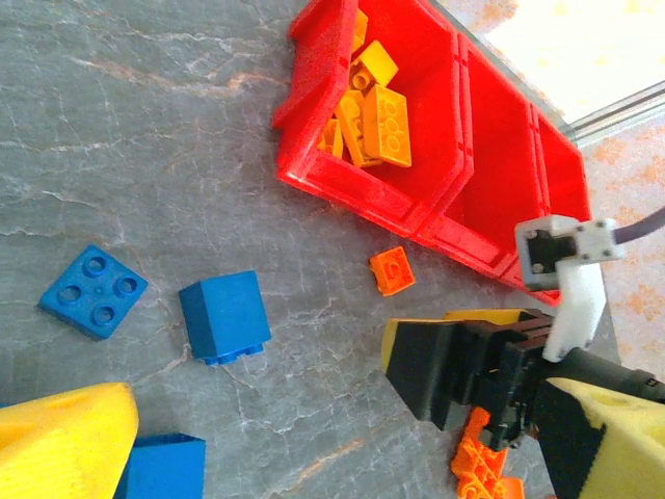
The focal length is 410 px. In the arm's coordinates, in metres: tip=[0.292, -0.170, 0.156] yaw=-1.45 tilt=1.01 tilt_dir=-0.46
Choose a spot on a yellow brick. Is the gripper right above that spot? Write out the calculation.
Yellow brick: pixel (387, 114)
Spot straight below the gripper: (140, 398)
Gap right in the picture ≈ 0.142 m
Gap up in the picture ≈ 0.207 m
Picture right, in the arm's axes = (cos(yaw), sin(yaw)) = (cos(-1.45), sin(-1.45)) = (0.121, -0.993)
Picture up, in the arm's axes = (-sin(yaw), cos(yaw)) = (0.993, 0.121)
Move = gap right × picture right + gap up × picture up = 0.142 × (0.121, -0.993) + 0.207 × (0.993, 0.121) = (0.223, -0.116) m
New position = tip + move = (0.292, -0.170) + (0.223, -0.116) = (0.515, -0.286) m
Distance to move = √(0.223² + (-0.116)²) = 0.251 m
Lined up (within 0.02 m)? 0.251 ≥ 0.02, so no
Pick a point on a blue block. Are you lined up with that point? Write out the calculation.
Blue block: pixel (98, 290)
Spot straight below the gripper: (140, 398)
Gap right in the picture ≈ -0.030 m
Gap up in the picture ≈ 0.046 m
Picture right, in the arm's axes = (cos(yaw), sin(yaw)) = (cos(-1.45), sin(-1.45)) = (0.121, -0.993)
Picture up, in the arm's axes = (-sin(yaw), cos(yaw)) = (0.993, 0.121)
Move = gap right × picture right + gap up × picture up = -0.030 × (0.121, -0.993) + 0.046 × (0.993, 0.121) = (0.042, 0.035) m
New position = tip + move = (0.292, -0.170) + (0.042, 0.035) = (0.334, -0.135) m
Distance to move = √(0.042² + 0.035²) = 0.055 m
Lined up (within 0.02 m)? 0.055 ≥ 0.02, so no
